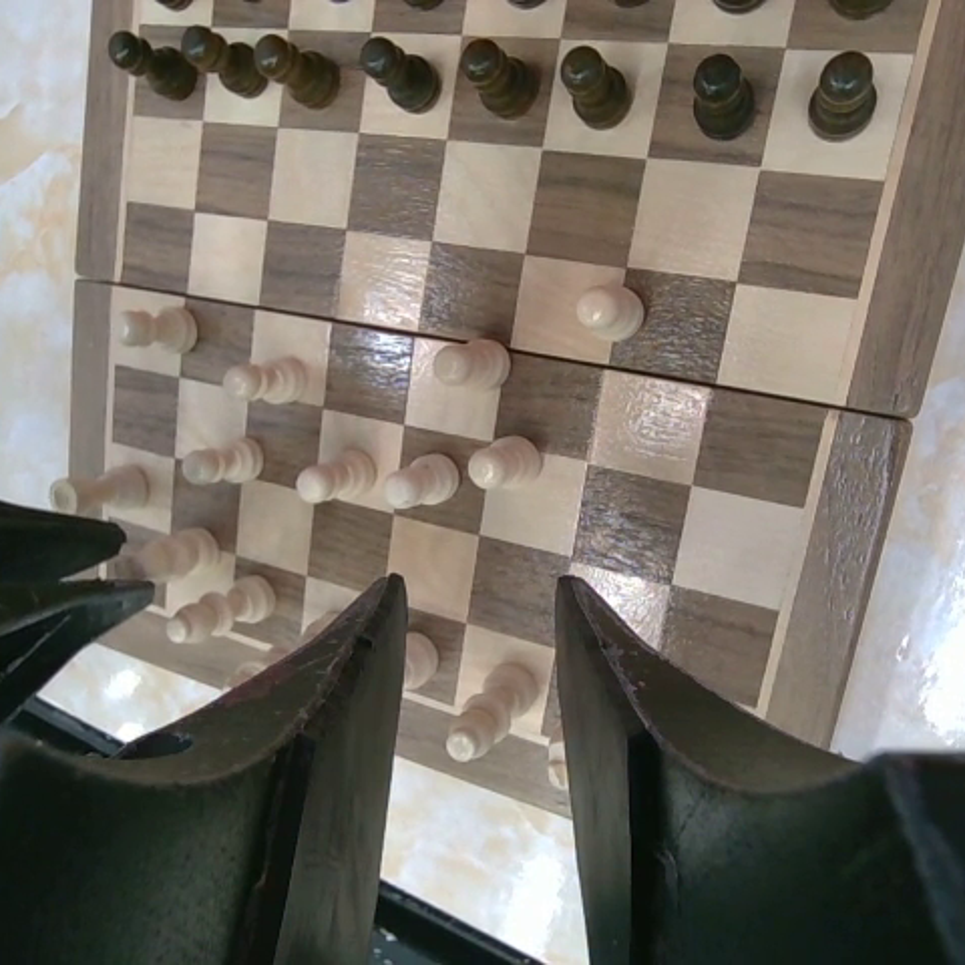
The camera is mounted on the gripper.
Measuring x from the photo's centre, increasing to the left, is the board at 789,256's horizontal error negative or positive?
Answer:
negative
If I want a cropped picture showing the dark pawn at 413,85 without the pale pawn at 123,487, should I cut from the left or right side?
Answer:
left
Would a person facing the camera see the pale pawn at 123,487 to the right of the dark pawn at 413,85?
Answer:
yes
